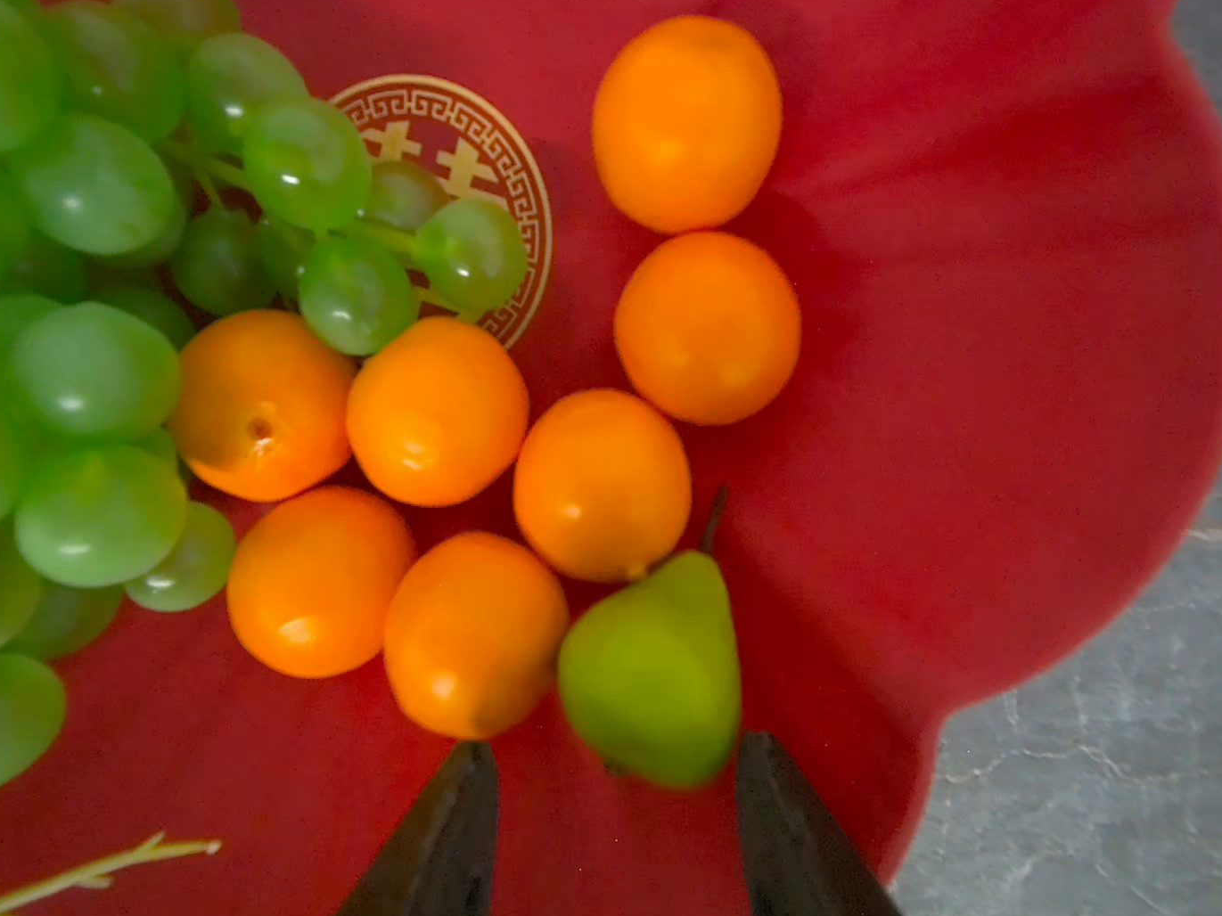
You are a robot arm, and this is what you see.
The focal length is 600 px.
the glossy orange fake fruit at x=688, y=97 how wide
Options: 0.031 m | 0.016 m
0.031 m
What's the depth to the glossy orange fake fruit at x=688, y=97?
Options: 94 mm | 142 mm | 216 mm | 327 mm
94 mm
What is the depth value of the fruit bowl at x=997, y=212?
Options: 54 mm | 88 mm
88 mm
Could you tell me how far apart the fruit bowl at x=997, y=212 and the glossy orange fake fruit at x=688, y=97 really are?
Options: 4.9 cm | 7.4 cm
4.9 cm
